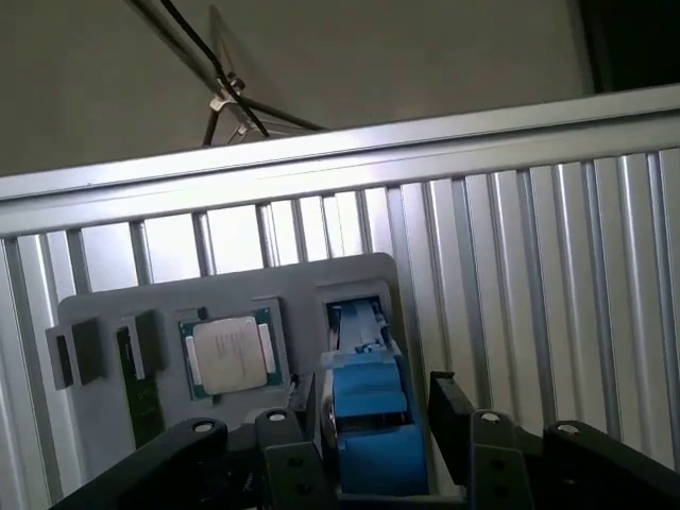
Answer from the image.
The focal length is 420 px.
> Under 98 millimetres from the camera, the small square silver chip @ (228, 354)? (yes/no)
no
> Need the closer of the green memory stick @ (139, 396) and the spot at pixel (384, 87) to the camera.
green memory stick @ (139, 396)
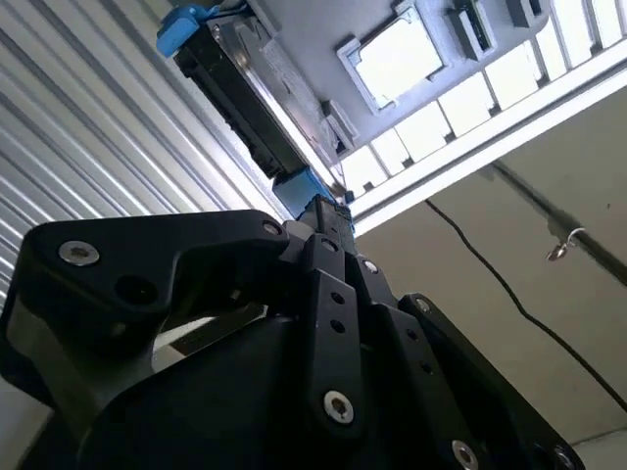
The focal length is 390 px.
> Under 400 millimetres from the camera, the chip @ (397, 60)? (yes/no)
yes
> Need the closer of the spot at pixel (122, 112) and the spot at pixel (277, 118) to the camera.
spot at pixel (277, 118)
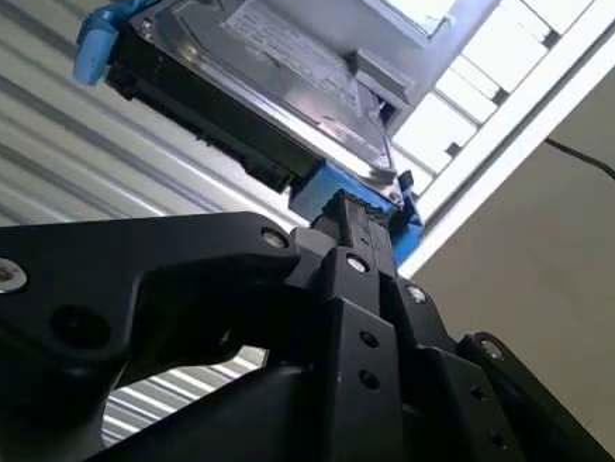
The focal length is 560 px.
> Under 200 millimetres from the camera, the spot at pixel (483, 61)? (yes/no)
no
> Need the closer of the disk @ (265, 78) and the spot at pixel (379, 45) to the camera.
disk @ (265, 78)
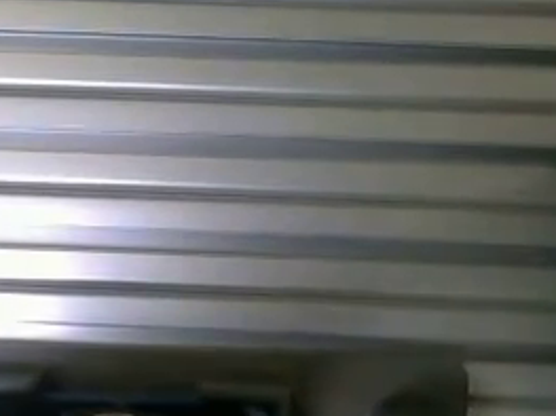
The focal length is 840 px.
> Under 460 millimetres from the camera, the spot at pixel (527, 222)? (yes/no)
yes
